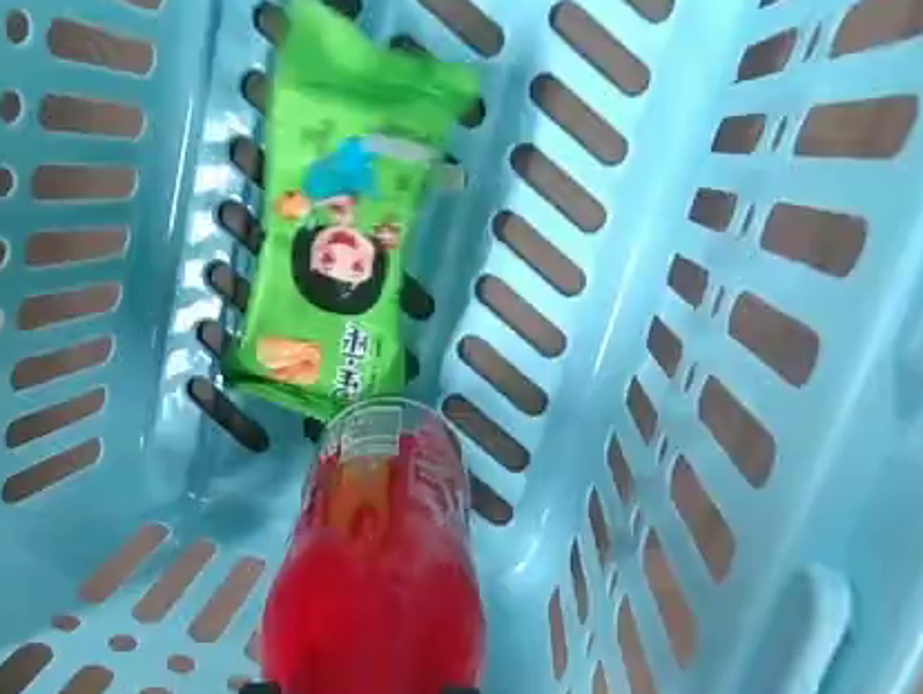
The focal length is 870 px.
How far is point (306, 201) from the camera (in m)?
0.261
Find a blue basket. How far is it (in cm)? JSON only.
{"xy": [761, 302], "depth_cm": 17.2}
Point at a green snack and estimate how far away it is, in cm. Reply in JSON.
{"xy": [366, 112], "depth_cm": 25.2}
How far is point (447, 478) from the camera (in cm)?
21.5
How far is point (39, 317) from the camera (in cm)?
25.6
